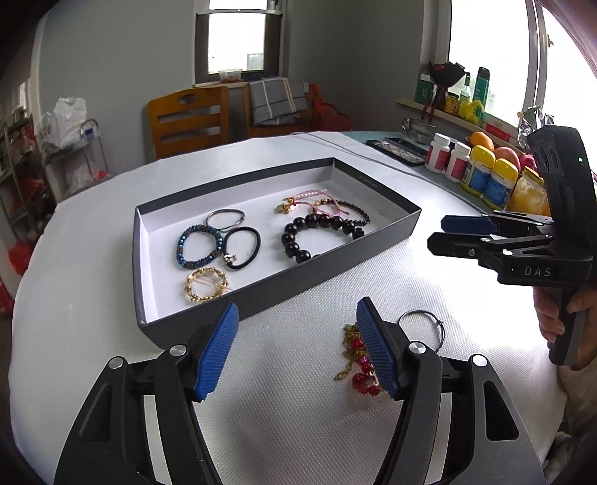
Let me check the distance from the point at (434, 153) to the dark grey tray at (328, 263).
44.3 centimetres
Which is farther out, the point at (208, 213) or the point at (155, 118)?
the point at (155, 118)
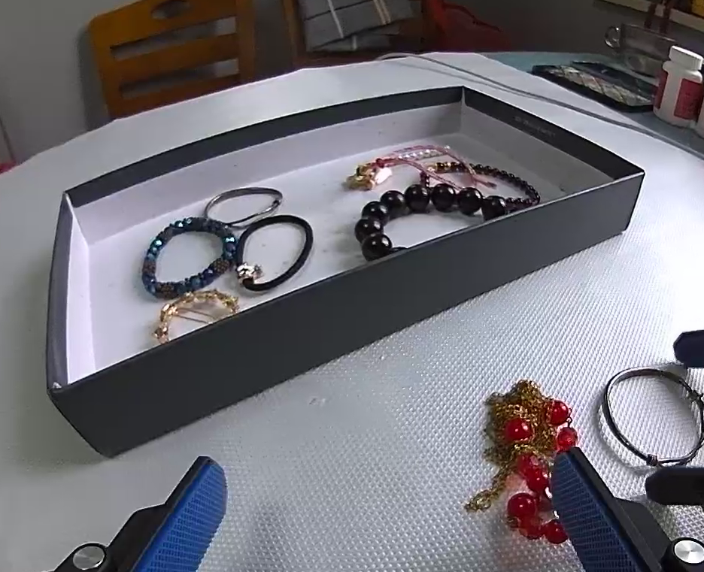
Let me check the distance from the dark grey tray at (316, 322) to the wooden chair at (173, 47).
111.7 centimetres
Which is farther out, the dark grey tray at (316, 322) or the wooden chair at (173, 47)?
the wooden chair
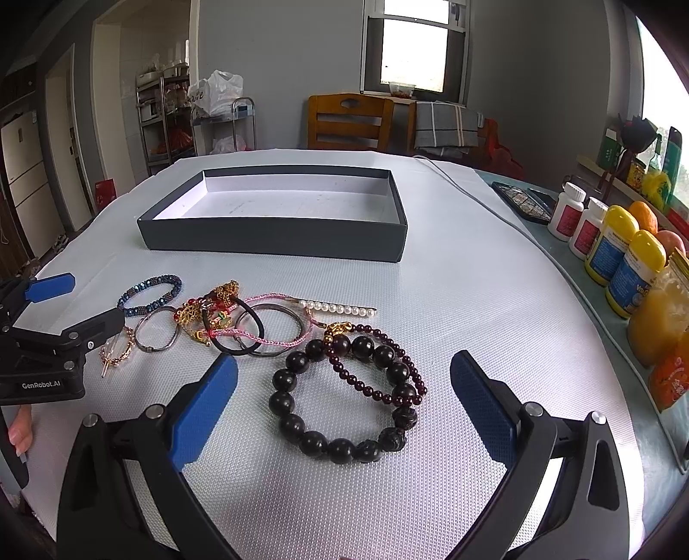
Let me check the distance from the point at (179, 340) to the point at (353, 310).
13.4 centimetres
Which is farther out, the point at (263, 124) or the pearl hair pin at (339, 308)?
the point at (263, 124)
